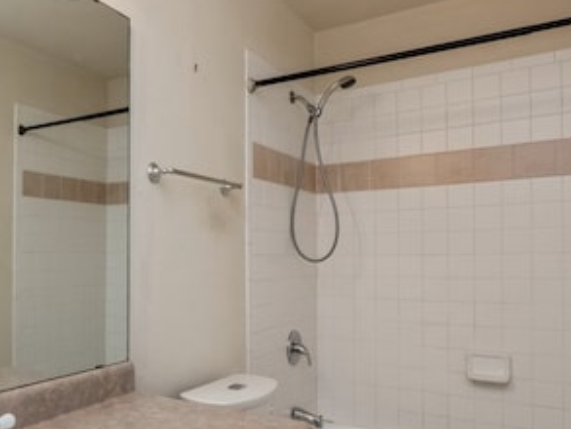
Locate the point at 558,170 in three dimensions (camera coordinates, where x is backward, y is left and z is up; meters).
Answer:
(-2.43, -1.06, 0.16)

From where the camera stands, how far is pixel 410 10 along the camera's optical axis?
2.71 metres

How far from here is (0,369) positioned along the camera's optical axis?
41.0 inches

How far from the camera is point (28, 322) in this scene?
45.2 inches

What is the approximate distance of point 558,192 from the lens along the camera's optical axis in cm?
242

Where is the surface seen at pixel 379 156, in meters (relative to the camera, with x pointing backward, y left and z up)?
(-2.69, -0.41, 0.27)

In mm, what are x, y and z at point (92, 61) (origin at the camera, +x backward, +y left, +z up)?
(-1374, 534, 416)

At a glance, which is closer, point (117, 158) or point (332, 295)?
point (117, 158)

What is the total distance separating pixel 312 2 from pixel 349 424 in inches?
78.9

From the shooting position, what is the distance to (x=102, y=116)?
140cm

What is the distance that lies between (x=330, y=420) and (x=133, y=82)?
6.27ft

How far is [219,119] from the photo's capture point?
1936 millimetres

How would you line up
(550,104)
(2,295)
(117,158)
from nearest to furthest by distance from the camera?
1. (2,295)
2. (117,158)
3. (550,104)

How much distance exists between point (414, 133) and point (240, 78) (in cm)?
94

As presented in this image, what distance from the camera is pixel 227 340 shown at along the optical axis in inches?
74.8

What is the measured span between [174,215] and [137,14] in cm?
61

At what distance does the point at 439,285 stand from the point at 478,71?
960 millimetres

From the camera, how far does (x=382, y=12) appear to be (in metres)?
2.72

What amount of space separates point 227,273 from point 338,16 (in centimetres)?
148

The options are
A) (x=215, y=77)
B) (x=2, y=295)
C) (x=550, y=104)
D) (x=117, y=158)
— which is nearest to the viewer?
(x=2, y=295)

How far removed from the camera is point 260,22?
2.30 metres

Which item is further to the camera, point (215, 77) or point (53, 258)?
point (215, 77)

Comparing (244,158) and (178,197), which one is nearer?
(178,197)
